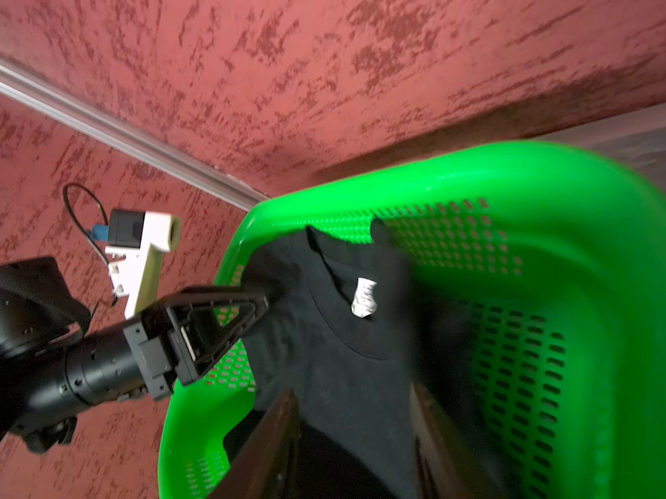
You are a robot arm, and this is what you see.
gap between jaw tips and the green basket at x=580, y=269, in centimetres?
11

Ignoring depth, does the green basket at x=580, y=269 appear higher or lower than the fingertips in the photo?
higher

